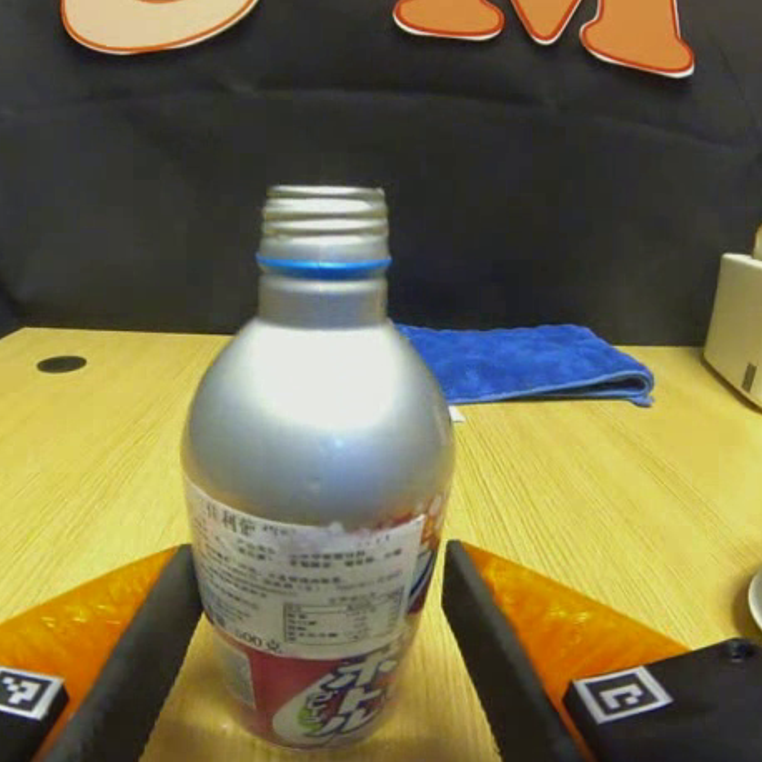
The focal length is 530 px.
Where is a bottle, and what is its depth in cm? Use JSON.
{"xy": [315, 453], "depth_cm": 8.5}
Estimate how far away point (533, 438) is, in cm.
32.4
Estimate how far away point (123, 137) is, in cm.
42.7
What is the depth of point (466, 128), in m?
0.42
